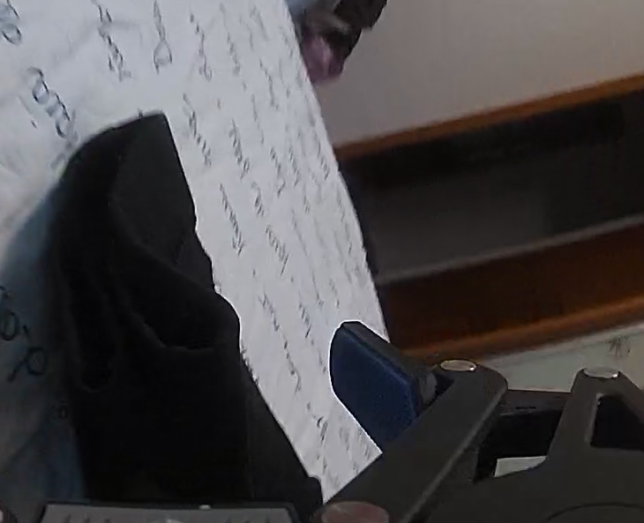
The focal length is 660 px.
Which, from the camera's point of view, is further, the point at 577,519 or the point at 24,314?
the point at 24,314

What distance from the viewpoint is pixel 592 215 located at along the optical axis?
413.6 cm

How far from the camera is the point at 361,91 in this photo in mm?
2691

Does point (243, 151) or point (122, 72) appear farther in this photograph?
point (243, 151)

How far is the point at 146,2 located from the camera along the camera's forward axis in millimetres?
333

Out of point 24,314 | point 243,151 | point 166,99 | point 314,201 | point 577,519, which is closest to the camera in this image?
point 577,519

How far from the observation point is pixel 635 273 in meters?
2.560

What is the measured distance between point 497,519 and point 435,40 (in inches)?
106.43

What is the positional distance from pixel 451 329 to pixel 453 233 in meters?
1.931

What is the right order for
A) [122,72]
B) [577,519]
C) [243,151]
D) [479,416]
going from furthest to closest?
1. [243,151]
2. [122,72]
3. [479,416]
4. [577,519]

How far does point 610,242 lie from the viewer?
2.991 m

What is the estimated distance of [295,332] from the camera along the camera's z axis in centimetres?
51.3

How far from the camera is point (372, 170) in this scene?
422.9cm

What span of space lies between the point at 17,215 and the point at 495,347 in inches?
72.12

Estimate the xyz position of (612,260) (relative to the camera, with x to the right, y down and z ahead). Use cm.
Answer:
(132.0, 3.2, 277.3)

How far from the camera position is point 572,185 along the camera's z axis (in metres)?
4.119

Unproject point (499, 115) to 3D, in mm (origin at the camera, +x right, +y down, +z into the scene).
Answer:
(775, -588, 2703)

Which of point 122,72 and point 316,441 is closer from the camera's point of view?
point 122,72

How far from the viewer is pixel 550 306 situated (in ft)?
8.192

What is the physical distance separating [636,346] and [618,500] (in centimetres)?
189.9

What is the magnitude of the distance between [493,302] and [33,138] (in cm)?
262.3

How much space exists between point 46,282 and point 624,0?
9.332ft

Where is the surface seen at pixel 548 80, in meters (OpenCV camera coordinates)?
(0.994, -0.723, 2.635)
